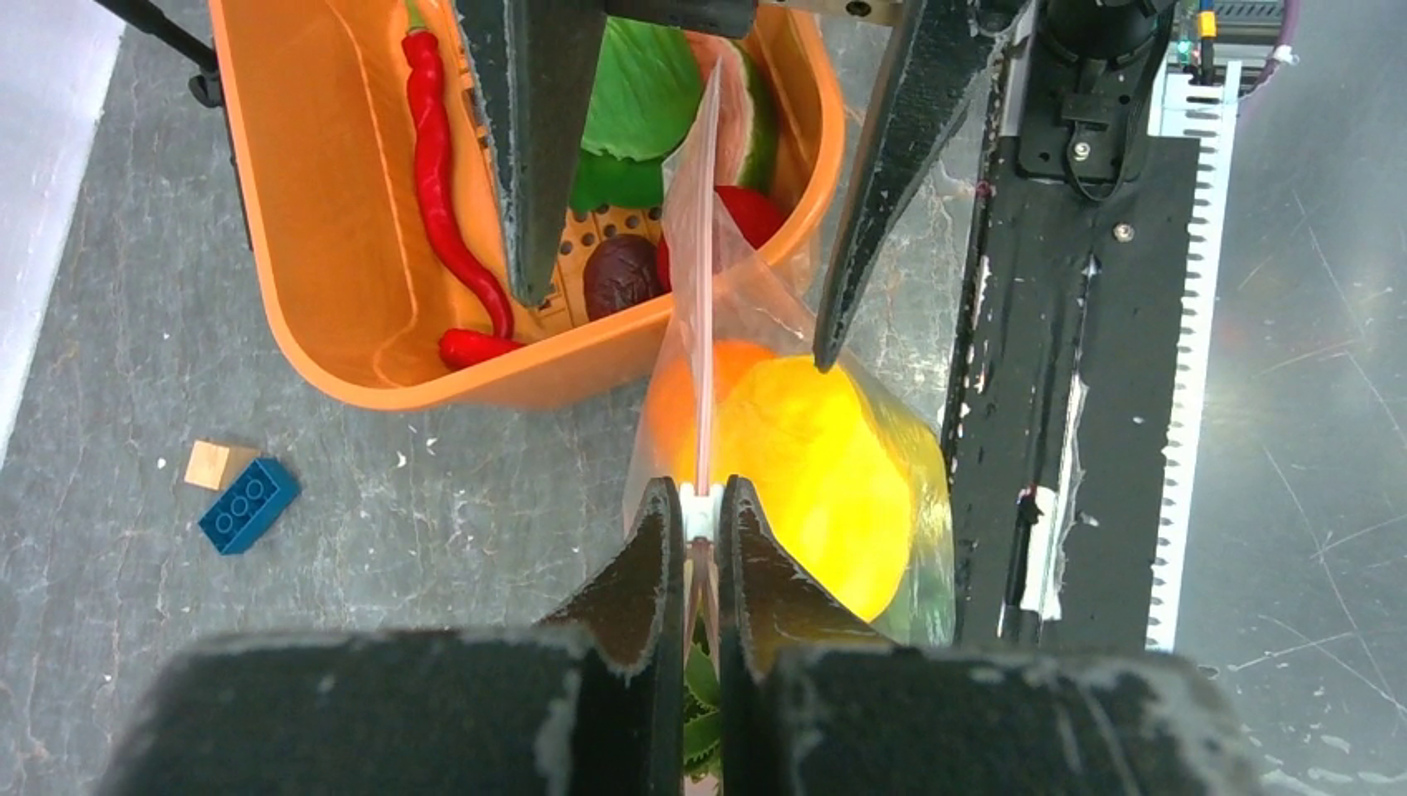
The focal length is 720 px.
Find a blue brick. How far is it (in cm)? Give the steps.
Pixel: (261, 493)
Opposite edges: (214, 543), (285, 468)
Size in the image = √((285 - 214)² + (543 - 468)²) = 103 px
Real size ≈ 7.0 cm
Distance = focal length · real size / size in the image = 720 · 7.0 / 103 = 48.9 cm
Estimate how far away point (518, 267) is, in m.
0.157
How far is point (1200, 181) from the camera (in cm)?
41.2
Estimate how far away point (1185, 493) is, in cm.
39.1
